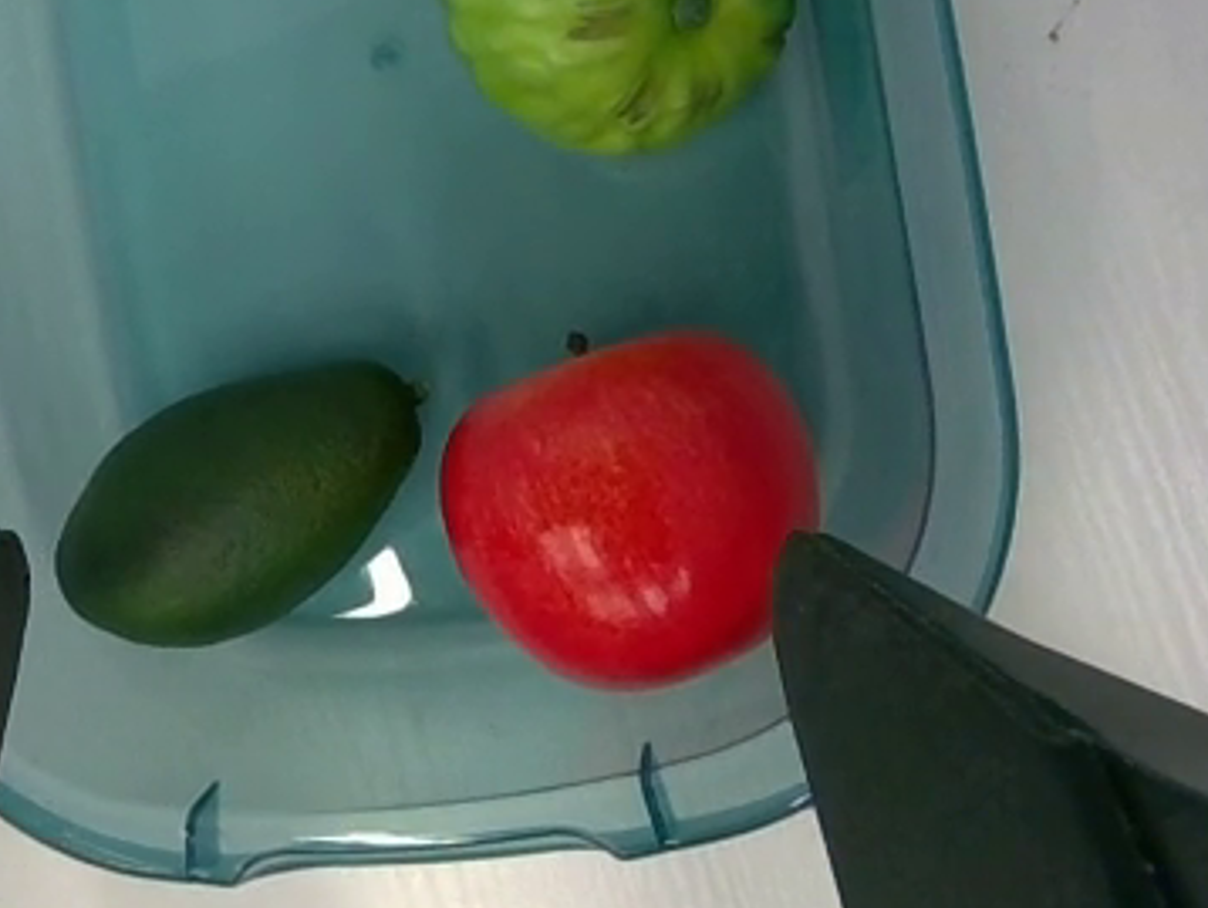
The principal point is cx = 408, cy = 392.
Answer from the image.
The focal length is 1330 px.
> so where's the red apple relative to the camera? x, y, z please, in cm, axes x forward, y right, z up.
(25.4, 4.1, -2.0)
